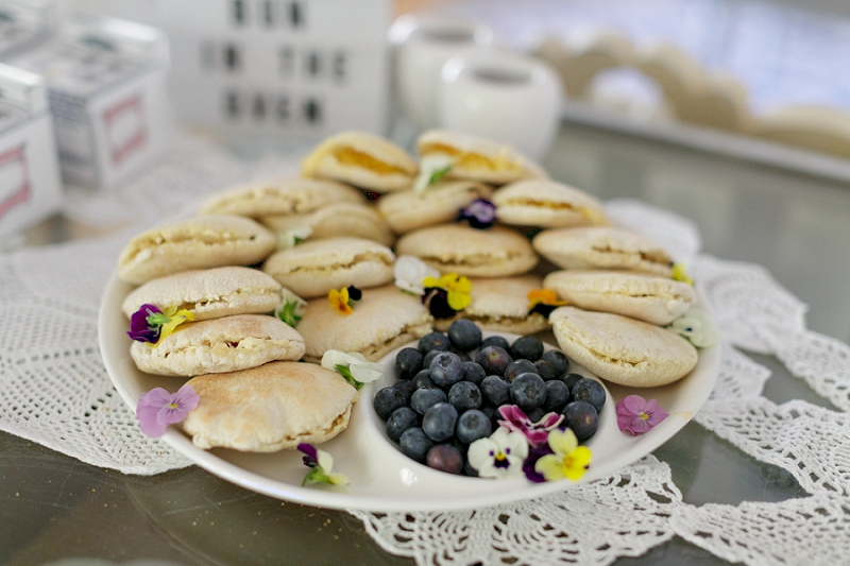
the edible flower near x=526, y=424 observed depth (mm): 571
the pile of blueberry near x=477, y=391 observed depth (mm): 587
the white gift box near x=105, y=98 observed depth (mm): 804
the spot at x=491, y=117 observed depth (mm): 845
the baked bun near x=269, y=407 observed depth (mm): 557
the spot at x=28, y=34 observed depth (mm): 837
